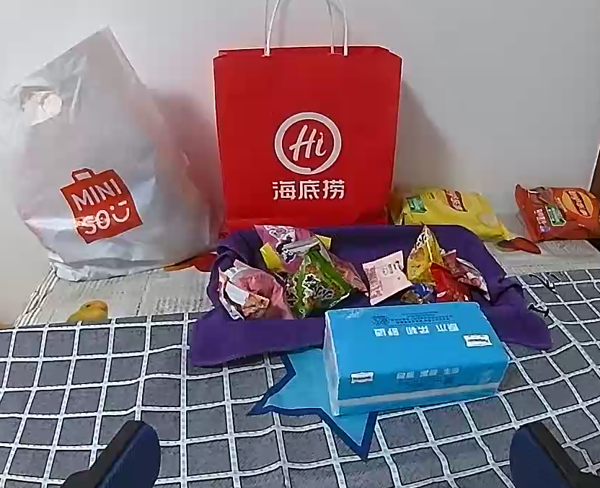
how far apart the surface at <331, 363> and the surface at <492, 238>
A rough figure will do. 15 inches
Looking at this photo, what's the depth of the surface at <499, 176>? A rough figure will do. 28 inches
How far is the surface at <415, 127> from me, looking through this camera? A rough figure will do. 26 inches
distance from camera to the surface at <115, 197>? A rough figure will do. 21 inches
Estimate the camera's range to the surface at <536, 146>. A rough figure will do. 27 inches
